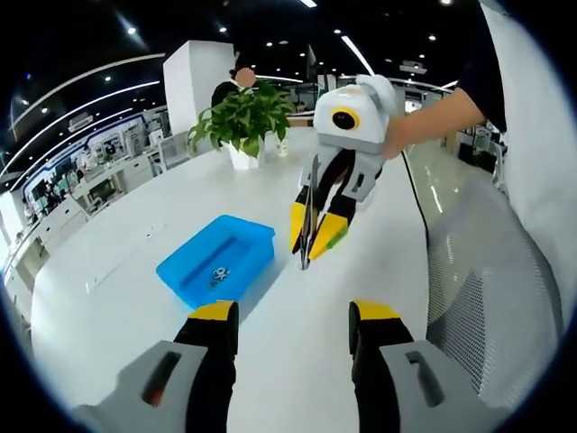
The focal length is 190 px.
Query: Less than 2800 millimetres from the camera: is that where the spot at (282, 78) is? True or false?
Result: false
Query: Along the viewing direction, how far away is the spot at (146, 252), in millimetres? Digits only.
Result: 333
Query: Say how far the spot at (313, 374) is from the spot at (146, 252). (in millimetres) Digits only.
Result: 406
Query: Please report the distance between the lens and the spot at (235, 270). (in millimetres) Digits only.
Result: 228
